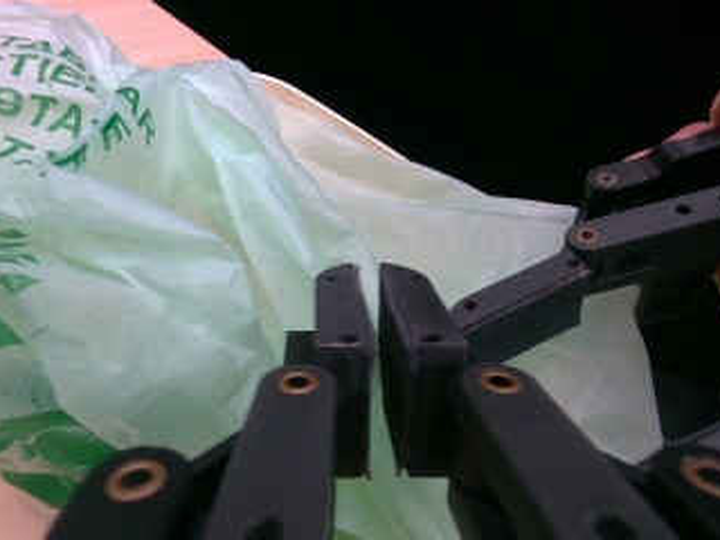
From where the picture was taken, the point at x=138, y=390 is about 8.5 cm away.
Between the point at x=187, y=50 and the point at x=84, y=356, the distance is 46.5 cm.
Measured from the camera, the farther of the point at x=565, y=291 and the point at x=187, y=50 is the point at x=187, y=50.
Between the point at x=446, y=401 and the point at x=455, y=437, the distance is 0.6 cm.
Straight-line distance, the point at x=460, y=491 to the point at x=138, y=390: 5.7 cm.
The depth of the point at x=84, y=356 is 8.2 cm.
